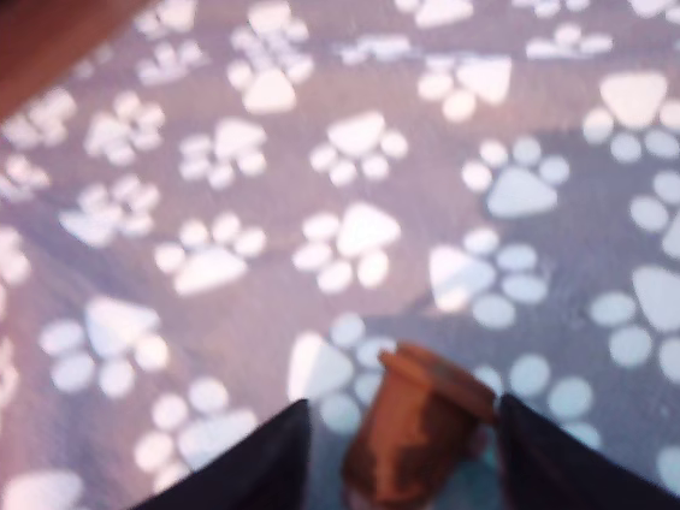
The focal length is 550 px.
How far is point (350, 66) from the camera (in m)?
0.205
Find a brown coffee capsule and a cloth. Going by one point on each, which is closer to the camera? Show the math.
Brown coffee capsule: at (429, 408), depth ≈ 11.6 cm
Cloth: at (262, 193), depth ≈ 18.6 cm
Comparison: 11.6 < 18.6
Closer: brown coffee capsule
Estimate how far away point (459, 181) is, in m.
0.175
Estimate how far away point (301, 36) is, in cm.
22.9
